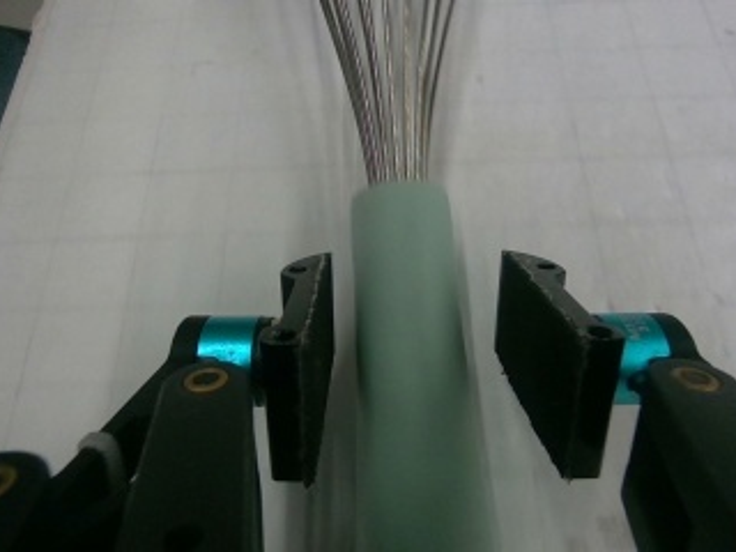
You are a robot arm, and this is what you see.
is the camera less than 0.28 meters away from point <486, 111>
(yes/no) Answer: Yes
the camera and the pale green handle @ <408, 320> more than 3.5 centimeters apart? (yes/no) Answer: Yes
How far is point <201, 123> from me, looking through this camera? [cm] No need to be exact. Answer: 15 centimeters
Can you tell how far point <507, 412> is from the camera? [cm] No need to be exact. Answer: 11 centimeters
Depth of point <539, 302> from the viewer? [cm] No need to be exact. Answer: 8 centimeters
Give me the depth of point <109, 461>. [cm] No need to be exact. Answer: 6 centimeters
